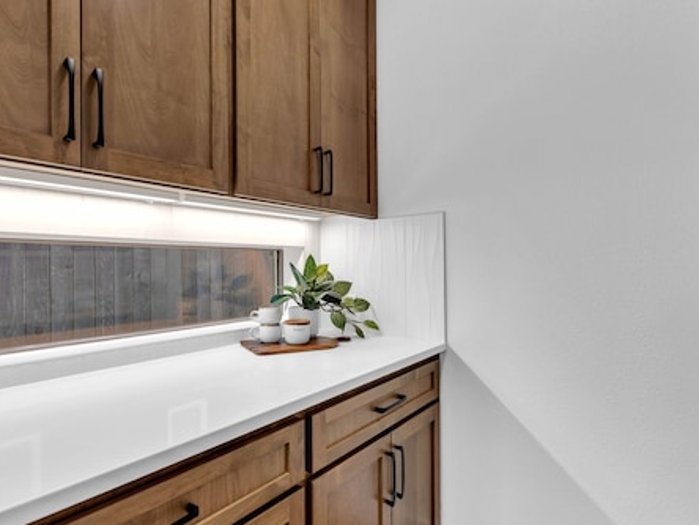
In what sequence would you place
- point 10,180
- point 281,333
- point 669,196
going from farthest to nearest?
point 281,333 > point 669,196 > point 10,180

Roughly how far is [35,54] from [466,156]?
1.43m

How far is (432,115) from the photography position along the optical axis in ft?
6.06

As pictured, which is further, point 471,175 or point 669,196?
point 471,175

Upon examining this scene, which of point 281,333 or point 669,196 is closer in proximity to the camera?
point 669,196

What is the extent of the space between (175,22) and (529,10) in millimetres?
1239

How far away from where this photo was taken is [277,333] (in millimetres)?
1668

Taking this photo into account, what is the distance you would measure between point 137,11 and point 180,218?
2.12ft

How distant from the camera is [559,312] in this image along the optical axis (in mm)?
1577

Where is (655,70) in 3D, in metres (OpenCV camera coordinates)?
(0.89, -0.57, 1.45)

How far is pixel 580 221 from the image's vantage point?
155 cm

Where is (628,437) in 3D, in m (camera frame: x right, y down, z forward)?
(0.84, 0.54, 1.45)

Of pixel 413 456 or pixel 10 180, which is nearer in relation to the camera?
pixel 10 180

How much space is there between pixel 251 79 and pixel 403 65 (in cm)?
84

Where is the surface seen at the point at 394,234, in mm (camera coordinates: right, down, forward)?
(178, -119, 1919)

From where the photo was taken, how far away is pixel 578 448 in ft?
5.01

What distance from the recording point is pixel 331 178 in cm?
166

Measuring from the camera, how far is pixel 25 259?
3.61ft

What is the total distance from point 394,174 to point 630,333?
1.01 metres

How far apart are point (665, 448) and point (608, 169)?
0.85 metres

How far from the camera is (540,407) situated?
160 centimetres

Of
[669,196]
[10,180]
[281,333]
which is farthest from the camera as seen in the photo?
[281,333]

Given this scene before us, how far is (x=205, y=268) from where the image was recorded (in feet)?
5.34
